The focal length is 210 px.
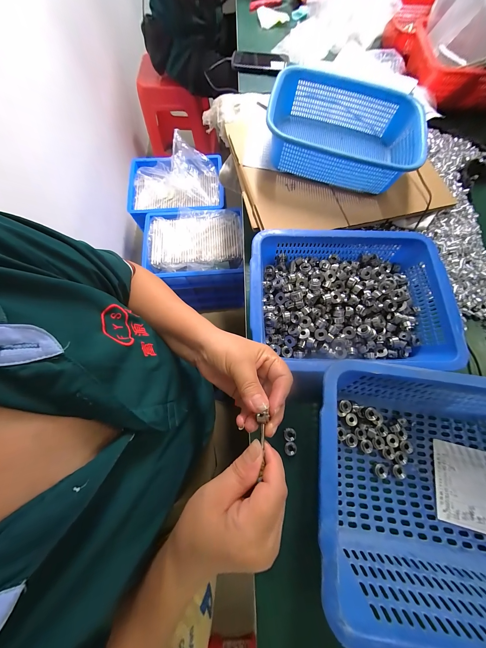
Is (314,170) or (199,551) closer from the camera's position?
(199,551)

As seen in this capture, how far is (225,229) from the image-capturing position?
0.83m

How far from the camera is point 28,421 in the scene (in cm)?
13.5

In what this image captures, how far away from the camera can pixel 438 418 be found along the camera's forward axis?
0.35 metres

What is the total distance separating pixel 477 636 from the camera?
0.676ft

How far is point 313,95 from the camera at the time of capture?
0.42m

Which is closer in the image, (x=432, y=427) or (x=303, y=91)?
(x=432, y=427)

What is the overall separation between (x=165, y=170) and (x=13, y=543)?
1.16 metres

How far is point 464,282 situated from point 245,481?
21.41 inches

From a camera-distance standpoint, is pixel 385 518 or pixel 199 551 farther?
pixel 385 518

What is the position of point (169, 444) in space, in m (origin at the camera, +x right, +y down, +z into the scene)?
(-0.079, 0.129, 0.224)

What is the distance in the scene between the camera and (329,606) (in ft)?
0.66

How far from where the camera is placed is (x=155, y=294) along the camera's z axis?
30.0 cm

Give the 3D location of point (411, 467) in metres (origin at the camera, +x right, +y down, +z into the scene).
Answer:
(0.273, 0.233, 0.340)

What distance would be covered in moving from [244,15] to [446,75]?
645 mm

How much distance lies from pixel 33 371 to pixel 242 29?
1106mm

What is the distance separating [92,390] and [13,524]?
0.246ft

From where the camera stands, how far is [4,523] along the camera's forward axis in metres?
0.12

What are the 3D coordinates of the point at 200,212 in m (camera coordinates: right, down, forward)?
(-0.178, -0.464, 0.875)

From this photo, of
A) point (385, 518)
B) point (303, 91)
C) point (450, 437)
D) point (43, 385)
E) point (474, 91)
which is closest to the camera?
point (43, 385)

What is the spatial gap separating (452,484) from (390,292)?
1.025 ft

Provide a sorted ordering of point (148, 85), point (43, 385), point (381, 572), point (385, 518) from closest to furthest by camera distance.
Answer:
point (43, 385) < point (381, 572) < point (385, 518) < point (148, 85)

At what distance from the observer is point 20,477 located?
0.13 m
